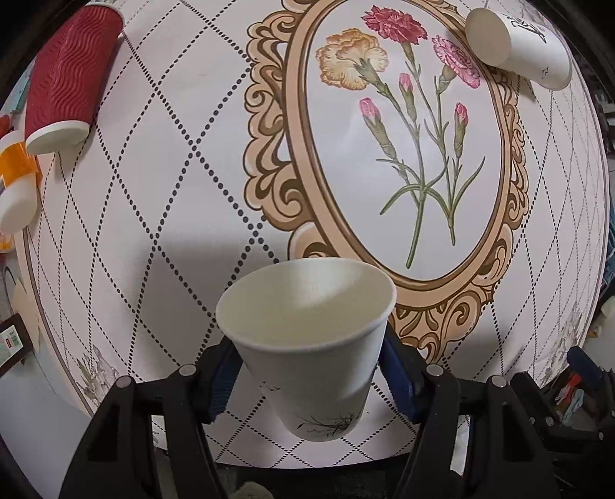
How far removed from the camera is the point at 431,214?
0.433ft

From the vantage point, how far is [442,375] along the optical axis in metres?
0.067

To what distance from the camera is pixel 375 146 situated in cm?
12.2

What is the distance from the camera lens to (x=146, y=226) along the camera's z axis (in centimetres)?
12.9

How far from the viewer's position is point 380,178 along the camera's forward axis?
0.127m

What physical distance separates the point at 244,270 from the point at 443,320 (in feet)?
0.474

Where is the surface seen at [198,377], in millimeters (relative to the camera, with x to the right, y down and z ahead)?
(-39, 42, 70)

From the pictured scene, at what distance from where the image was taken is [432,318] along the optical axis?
14.9 cm

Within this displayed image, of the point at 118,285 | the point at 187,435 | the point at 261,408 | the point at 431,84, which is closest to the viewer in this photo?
the point at 187,435

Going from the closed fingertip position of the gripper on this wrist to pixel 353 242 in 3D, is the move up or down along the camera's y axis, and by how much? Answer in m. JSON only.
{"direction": "up", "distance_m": 0.045}

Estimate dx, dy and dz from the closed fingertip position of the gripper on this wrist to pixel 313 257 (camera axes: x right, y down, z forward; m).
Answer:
(0.003, -0.037, 0.007)

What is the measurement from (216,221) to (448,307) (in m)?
0.168

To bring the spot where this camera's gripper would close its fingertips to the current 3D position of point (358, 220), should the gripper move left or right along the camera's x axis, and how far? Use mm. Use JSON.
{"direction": "right", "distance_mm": 29}

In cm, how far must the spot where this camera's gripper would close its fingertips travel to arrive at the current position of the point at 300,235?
5.0

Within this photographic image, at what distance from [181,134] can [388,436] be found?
0.311m

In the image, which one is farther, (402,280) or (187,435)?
(402,280)

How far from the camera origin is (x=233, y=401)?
16.4 centimetres

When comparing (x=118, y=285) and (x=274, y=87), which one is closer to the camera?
(x=274, y=87)

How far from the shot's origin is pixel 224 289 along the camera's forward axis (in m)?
0.141

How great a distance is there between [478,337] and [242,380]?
0.199 metres

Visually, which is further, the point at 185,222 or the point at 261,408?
the point at 261,408

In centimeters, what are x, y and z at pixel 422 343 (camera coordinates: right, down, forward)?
(8.5, 6.2, 15.4)

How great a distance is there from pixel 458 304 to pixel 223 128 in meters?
0.199

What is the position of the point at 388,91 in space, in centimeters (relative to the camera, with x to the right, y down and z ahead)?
(4.9, -10.5, 11.3)

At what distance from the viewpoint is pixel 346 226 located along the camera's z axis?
0.133 metres

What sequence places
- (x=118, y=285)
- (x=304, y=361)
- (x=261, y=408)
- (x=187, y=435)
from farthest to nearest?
(x=261, y=408), (x=118, y=285), (x=304, y=361), (x=187, y=435)

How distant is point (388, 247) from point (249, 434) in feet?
0.683
